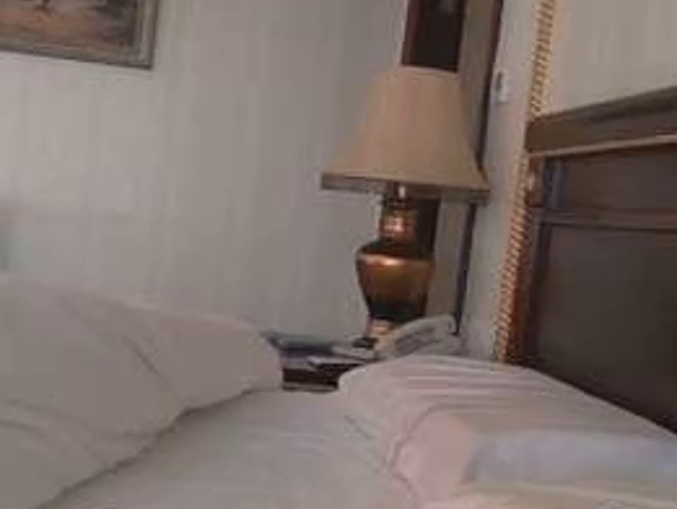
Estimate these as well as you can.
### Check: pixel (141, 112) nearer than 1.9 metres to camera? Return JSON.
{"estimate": false}

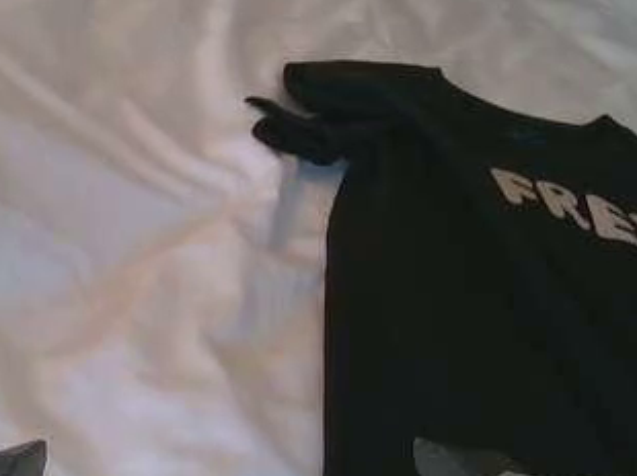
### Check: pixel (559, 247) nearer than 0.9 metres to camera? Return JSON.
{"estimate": true}

